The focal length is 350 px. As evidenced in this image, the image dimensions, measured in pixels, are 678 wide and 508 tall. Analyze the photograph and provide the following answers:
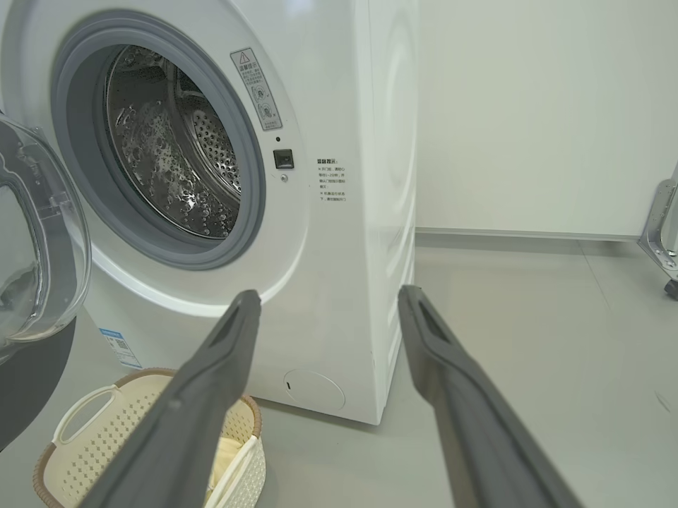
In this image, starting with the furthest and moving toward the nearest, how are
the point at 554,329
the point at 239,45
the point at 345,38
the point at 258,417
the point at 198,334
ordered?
1. the point at 554,329
2. the point at 198,334
3. the point at 258,417
4. the point at 239,45
5. the point at 345,38

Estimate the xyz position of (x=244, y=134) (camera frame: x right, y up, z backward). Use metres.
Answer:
(-0.103, 0.131, -0.381)

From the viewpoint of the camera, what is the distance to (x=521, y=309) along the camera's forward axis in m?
0.83

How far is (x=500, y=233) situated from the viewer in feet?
3.34

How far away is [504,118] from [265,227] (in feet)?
2.35

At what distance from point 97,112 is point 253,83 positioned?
0.30 meters

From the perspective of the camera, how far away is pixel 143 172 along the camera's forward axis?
0.55 meters

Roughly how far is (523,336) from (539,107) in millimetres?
536

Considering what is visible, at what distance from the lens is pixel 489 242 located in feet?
3.64

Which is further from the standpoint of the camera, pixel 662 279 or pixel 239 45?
pixel 662 279

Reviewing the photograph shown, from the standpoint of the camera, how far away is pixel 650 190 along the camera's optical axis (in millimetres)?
865

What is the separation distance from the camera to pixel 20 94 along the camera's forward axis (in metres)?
0.45

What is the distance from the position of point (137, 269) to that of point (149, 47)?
1.164 feet

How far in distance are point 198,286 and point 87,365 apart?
0.49m

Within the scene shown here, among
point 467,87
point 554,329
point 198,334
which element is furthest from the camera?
point 467,87

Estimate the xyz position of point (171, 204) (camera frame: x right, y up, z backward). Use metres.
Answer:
(-0.269, 0.080, -0.556)

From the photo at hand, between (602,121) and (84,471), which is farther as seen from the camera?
(602,121)

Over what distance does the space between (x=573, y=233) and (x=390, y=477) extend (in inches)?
31.91

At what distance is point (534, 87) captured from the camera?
81.6 cm

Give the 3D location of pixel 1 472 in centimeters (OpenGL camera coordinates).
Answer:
(-60.2, -39.1, -58.1)

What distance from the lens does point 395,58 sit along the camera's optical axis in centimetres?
43.7

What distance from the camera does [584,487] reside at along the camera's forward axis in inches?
19.16

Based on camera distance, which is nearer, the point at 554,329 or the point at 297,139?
the point at 297,139
